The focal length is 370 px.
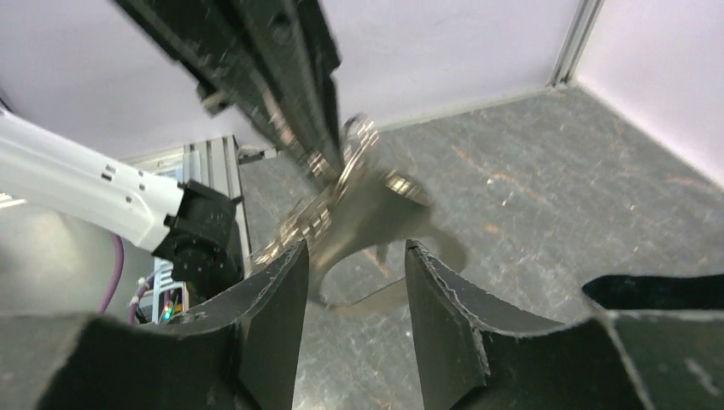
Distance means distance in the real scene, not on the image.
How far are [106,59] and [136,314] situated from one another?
1.218 feet

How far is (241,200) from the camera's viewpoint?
0.562m

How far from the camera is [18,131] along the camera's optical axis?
11.61 inches

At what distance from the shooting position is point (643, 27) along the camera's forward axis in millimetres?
637

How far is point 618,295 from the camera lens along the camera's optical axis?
0.400 meters

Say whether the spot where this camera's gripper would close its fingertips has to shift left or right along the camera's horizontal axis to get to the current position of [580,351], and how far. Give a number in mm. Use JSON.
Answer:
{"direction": "right", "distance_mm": 23}

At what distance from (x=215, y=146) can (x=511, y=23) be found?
60.0 centimetres

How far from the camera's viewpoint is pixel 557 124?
67.8 centimetres

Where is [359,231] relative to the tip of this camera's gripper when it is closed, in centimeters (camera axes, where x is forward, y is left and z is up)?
(1.1, -0.1, 0.6)

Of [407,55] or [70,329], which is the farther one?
[407,55]

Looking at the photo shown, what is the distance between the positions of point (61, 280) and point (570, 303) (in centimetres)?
66.0

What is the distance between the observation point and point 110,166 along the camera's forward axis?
340 millimetres

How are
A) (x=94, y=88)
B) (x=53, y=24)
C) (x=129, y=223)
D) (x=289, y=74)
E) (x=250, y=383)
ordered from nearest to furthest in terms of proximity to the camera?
(x=250, y=383) → (x=289, y=74) → (x=129, y=223) → (x=53, y=24) → (x=94, y=88)

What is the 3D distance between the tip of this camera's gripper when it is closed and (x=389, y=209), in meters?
0.021

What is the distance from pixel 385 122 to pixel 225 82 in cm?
64.4

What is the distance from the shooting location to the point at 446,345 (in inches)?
3.01

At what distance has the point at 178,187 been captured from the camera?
1.242 ft

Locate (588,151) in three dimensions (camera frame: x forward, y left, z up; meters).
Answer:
(0.625, -0.390, 0.093)

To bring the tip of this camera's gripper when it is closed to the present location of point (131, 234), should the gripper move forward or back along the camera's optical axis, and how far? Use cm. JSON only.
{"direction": "forward", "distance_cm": 20.2}

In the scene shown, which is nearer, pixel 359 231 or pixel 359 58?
pixel 359 231

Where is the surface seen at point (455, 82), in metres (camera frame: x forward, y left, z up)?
(0.757, -0.196, 0.255)

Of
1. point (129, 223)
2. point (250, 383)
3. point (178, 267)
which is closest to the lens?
point (250, 383)

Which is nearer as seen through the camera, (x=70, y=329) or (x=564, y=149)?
(x=70, y=329)

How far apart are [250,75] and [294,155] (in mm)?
35

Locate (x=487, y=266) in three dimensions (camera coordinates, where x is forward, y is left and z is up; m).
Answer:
(0.485, -0.168, -0.079)

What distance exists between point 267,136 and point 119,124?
59.0cm

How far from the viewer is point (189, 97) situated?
0.614m
